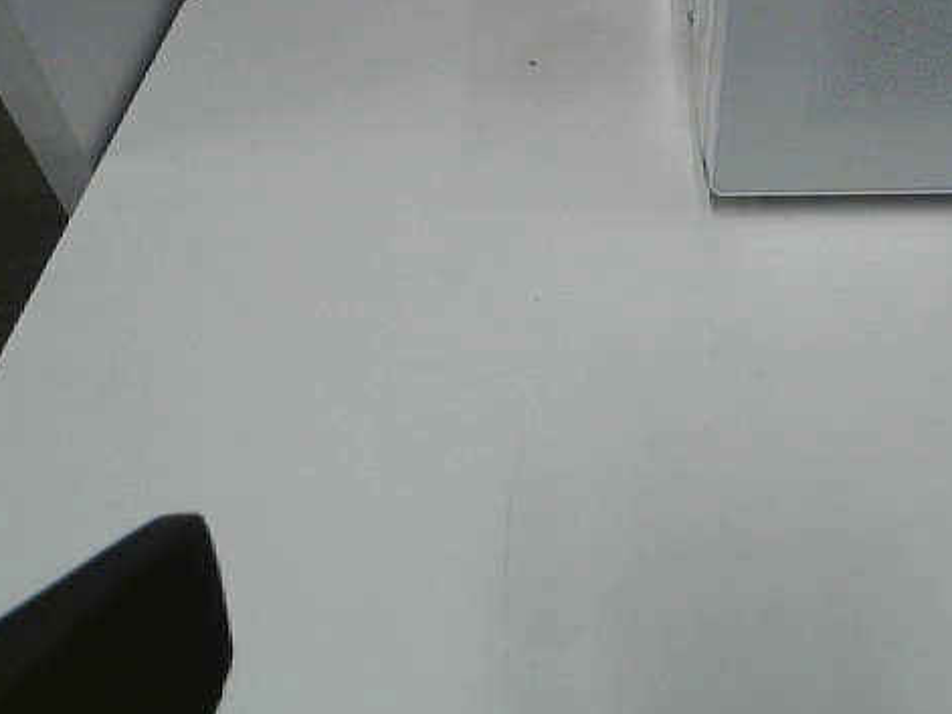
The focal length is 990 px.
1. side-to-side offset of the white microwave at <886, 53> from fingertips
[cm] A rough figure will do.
Right by 13 centimetres.
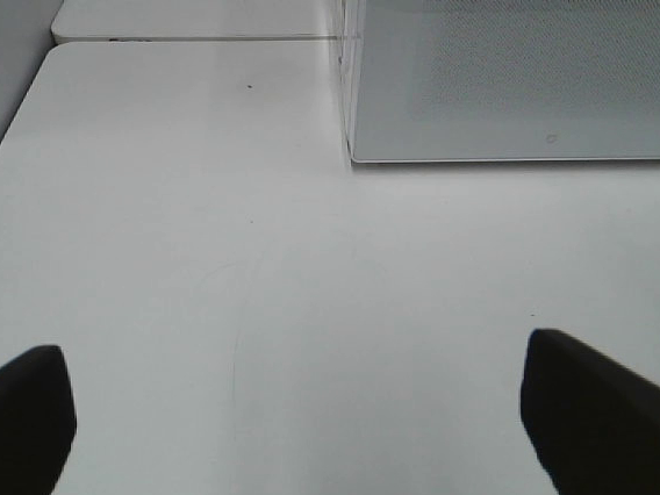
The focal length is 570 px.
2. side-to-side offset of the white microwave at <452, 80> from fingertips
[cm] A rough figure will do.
Right by 13 centimetres.
